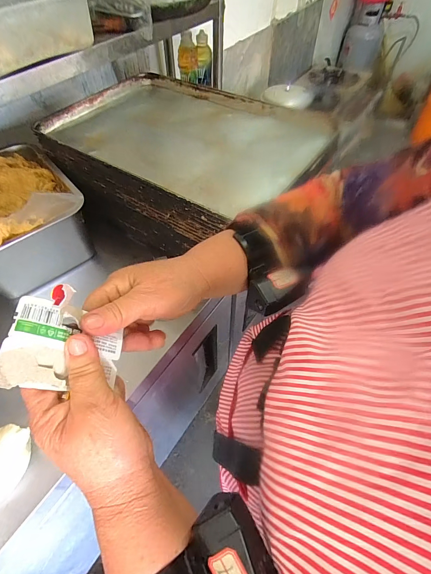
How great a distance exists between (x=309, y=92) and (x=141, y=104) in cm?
154.3

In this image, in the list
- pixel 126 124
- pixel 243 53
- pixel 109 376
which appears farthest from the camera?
pixel 243 53

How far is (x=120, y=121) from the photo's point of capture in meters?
0.700

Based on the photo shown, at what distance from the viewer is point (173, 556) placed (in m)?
0.184

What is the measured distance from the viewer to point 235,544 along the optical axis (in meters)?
0.179

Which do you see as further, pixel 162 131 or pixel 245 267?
pixel 162 131

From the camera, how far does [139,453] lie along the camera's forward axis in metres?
0.198

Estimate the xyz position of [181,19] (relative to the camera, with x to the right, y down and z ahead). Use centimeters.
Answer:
(-10.2, -78.4, 82.2)

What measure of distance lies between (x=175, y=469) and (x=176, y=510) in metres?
1.012

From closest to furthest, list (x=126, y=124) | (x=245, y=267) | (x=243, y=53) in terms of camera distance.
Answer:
(x=245, y=267), (x=126, y=124), (x=243, y=53)

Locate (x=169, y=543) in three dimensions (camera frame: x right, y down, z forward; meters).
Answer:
(-0.030, 0.159, 0.186)

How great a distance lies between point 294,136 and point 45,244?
580mm

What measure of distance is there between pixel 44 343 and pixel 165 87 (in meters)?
0.870

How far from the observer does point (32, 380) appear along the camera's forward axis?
7.46 inches

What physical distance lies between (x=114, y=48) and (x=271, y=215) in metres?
0.731

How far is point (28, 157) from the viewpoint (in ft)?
2.267

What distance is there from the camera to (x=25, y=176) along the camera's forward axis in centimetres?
59.7

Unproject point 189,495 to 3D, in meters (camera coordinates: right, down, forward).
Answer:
(-0.094, 0.712, 1.021)

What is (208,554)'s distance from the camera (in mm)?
180

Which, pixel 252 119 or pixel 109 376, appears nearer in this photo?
pixel 109 376

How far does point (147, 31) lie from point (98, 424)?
95.3 centimetres

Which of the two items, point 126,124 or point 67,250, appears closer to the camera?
point 67,250

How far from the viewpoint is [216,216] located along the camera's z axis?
469mm
